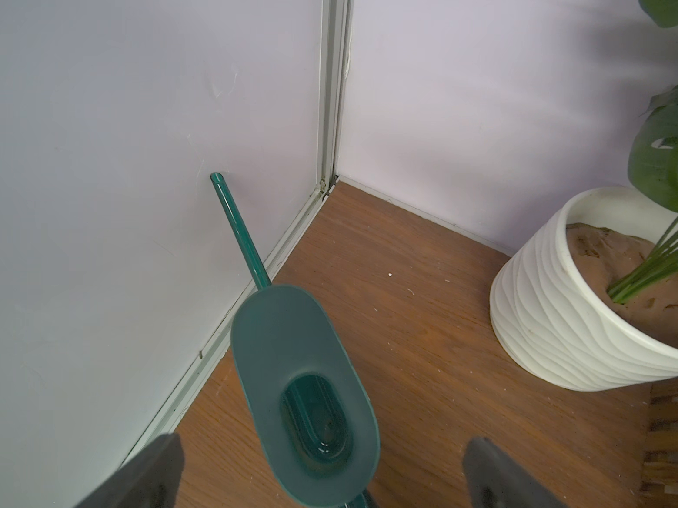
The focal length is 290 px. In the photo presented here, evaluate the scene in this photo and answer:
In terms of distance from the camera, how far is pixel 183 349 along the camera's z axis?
0.366m

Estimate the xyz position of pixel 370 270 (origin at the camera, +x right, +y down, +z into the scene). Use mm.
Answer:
(53, 30, 504)

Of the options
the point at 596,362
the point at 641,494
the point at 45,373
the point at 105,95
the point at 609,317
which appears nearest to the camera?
the point at 105,95

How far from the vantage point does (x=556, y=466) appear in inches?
14.92

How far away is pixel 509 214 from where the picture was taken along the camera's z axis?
505 millimetres

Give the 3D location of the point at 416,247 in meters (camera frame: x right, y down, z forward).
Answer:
(0.139, -0.008, 0.544)

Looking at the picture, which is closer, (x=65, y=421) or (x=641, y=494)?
(x=65, y=421)

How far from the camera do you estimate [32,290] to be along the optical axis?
0.182 meters

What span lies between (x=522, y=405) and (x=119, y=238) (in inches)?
20.33

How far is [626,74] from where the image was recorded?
1.122 ft

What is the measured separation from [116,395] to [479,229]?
0.583m

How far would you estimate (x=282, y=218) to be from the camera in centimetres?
50.1

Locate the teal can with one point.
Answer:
(287,334)

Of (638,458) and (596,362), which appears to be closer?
(596,362)

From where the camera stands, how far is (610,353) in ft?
0.998

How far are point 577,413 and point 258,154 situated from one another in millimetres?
540

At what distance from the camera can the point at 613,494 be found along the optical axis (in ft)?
1.217

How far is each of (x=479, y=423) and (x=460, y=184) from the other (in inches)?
13.37
